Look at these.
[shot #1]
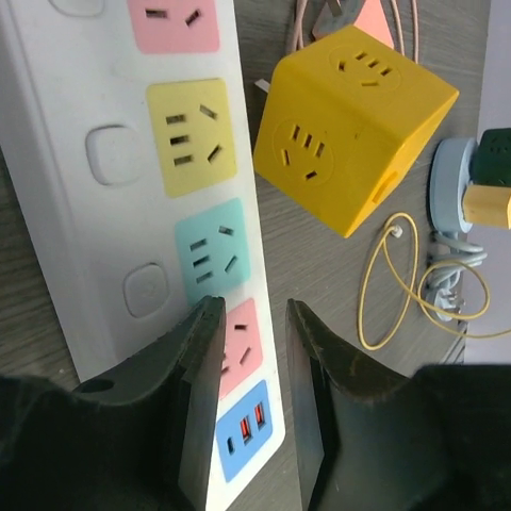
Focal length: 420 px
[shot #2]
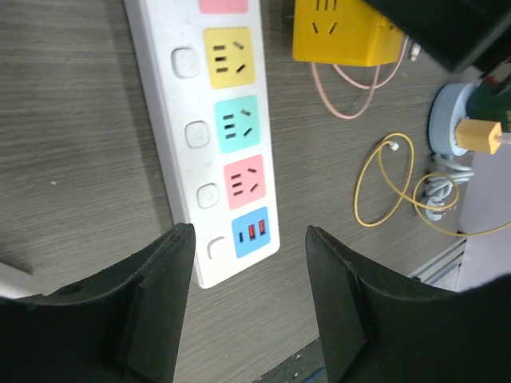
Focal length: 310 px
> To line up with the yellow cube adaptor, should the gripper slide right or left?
Right
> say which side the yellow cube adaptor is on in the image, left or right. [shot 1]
Right
